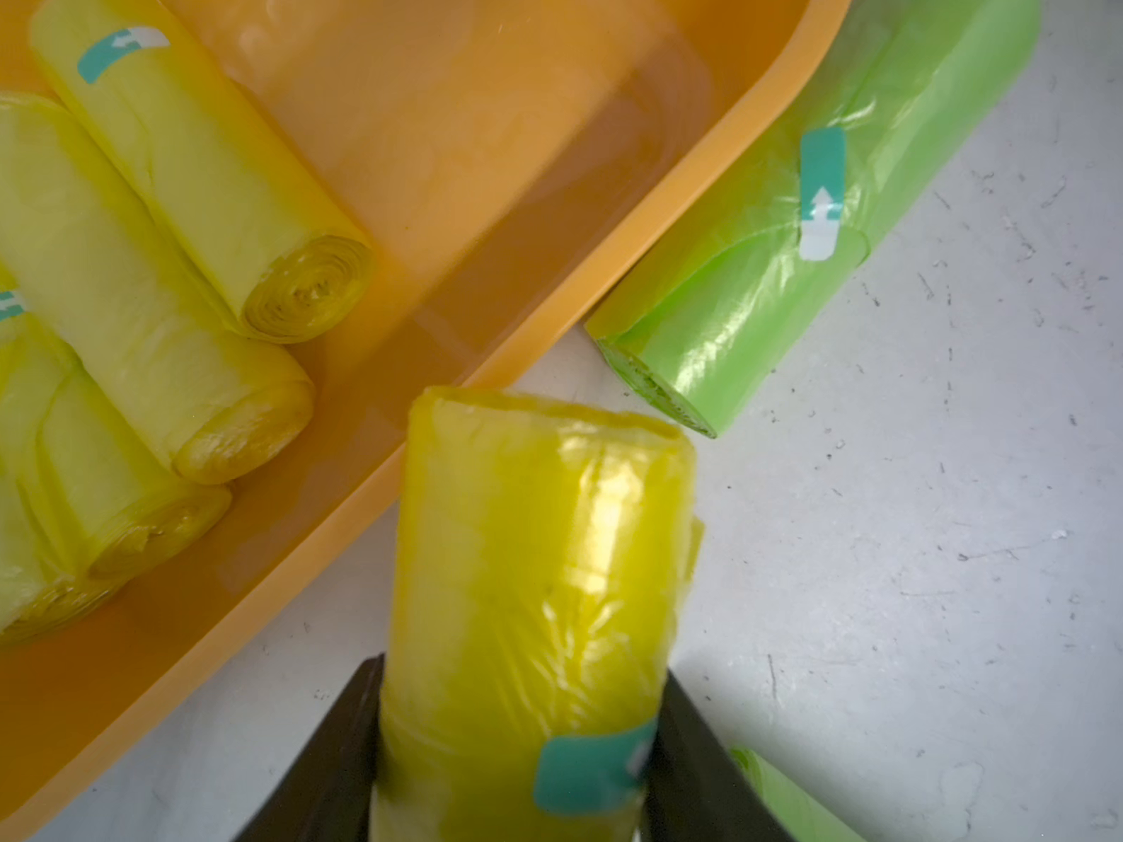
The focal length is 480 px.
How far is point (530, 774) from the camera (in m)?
0.066
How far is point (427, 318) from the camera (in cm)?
18.1
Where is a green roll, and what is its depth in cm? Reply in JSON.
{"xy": [722, 295], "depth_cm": 11.8}
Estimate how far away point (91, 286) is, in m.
0.150
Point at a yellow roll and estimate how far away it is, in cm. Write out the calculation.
Pixel: (232, 192)
Edge pixels: (145, 198), (256, 111)
Apparent size = √((256 − 145)² + (198 − 111)²) = 141 px
Real size ≈ 4.4 cm
Depth = focal length × real size ÷ apparent size = 480 × 4.4 ÷ 141 = 15.0 cm
